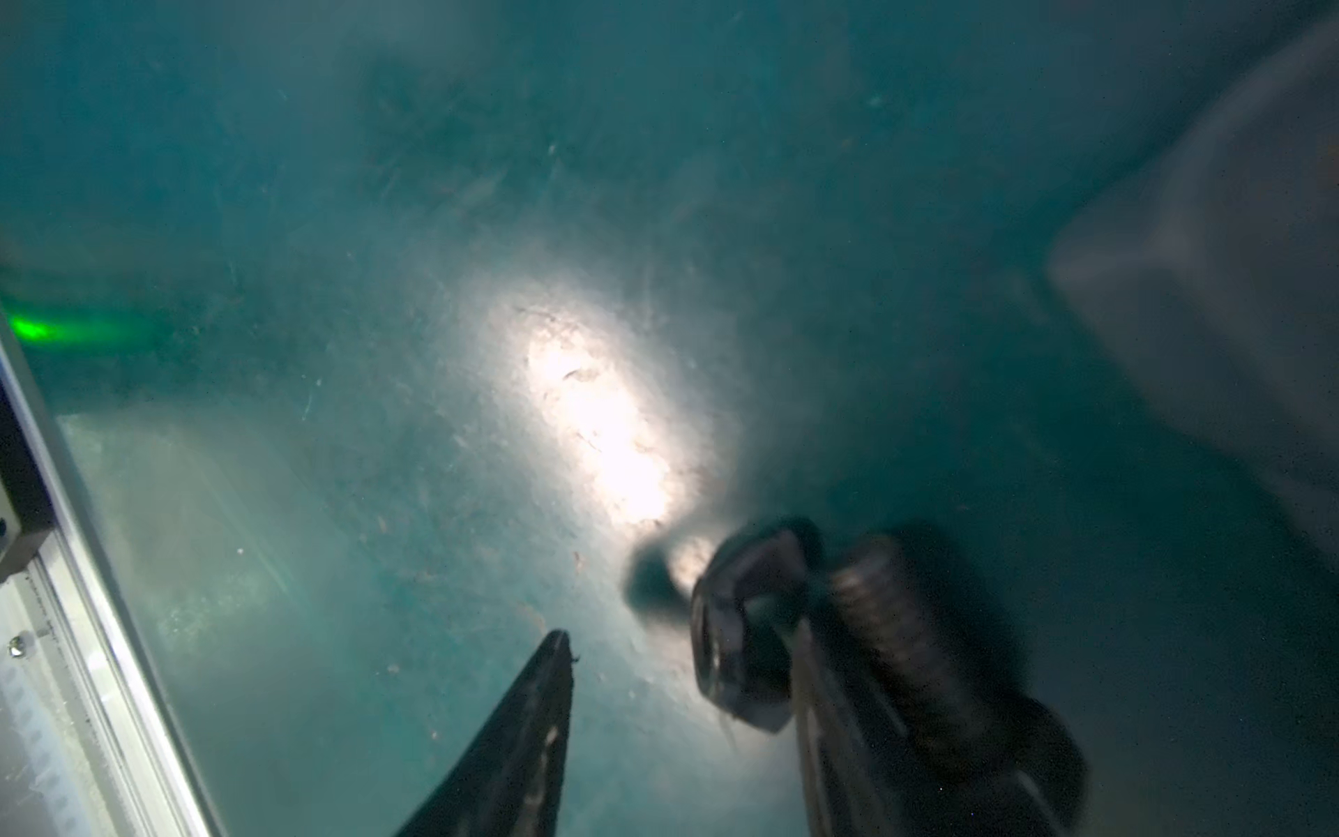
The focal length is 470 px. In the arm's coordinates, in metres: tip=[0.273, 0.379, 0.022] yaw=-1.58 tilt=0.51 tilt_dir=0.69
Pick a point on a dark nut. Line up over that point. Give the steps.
Dark nut: pixel (740, 646)
Going straight down, the gripper lands at: (694, 669)
Gap right in the picture ≈ 0.009 m
Gap up in the picture ≈ 0.007 m
Picture right, in the arm's axes = (cos(yaw), sin(yaw)) = (cos(-1.58), sin(-1.58)) = (-0.009, -1.000)
Picture up, in the arm's axes = (-sin(yaw), cos(yaw)) = (1.000, -0.009)
Move = gap right × picture right + gap up × picture up = 0.009 × (-0.009, -1.000) + 0.007 × (1.000, -0.009) = (0.007, -0.009) m
New position = tip + move = (0.273, 0.379) + (0.007, -0.009) = (0.280, 0.370) m
Length of the move = √(0.007² + (-0.009)²) = 0.011 m
Lined up to begin with (within 0.02 m)? 0.011 < 0.02, so yes
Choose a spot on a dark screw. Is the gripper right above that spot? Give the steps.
Dark screw: pixel (901, 636)
Going straight down, the gripper lands at: (694, 669)
Gap right in the picture ≈ 0.037 m
Gap up in the picture ≈ 0.017 m
Picture right, in the arm's axes = (cos(yaw), sin(yaw)) = (cos(-1.58), sin(-1.58)) = (-0.009, -1.000)
Picture up, in the arm's axes = (-sin(yaw), cos(yaw)) = (1.000, -0.009)
Move = gap right × picture right + gap up × picture up = 0.037 × (-0.009, -1.000) + 0.017 × (1.000, -0.009) = (0.017, -0.037) m
New position = tip + move = (0.273, 0.379) + (0.017, -0.037) = (0.290, 0.342) m
Length of the move = √(0.017² + (-0.037)²) = 0.041 m
Lined up (within 0.02 m)? 0.041 ≥ 0.02, so no
